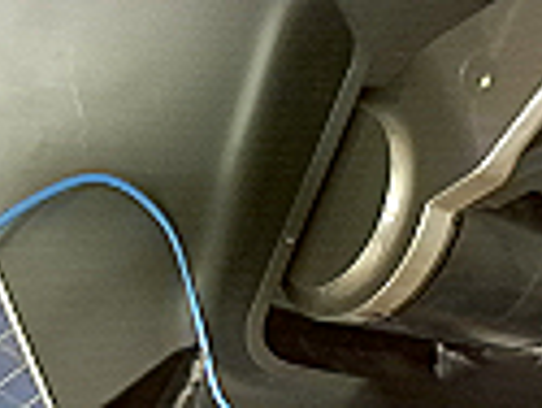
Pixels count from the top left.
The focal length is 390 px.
Find the distance between pixel (500, 49) and pixel (114, 141). I need it in cm. Leave out the unit. 17.5
Depth estimate for pixel (114, 141), please. I need it in cm. Leave out the unit. 19.4
Give the depth of pixel (275, 41) relative to the camera. I need it in cm. Leave out the unit. 21.8
Is pixel (162, 284) or pixel (492, 245) the nearer one? pixel (492, 245)
Would you say pixel (500, 49) is behind pixel (314, 379), depth-wise, from the camera's view? Nope.
From where this photo was taken, how far away is pixel (461, 97) (cm)? Leave out the unit. 16.1
